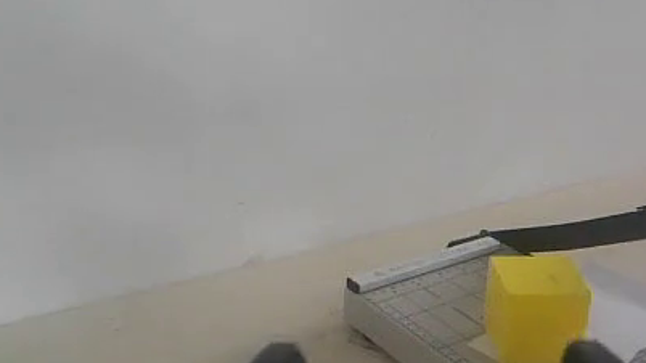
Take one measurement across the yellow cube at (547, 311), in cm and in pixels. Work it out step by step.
True span ≈ 7.6 cm
Opposite edges: (486, 311), (588, 311)
Span in pixels = 588 - 486 = 102 px
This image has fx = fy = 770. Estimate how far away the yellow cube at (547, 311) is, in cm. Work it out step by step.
Distance from the camera = focal length · true span / span in pixels = 770 · 7.6 / 102 = 57.4 cm
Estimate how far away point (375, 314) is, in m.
0.621
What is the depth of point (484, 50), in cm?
83.5
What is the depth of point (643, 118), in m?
1.058
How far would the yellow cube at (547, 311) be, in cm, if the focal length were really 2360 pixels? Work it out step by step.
Distance from the camera = focal length · true span / span in pixels = 2360 · 7.6 / 102 = 175.8 cm
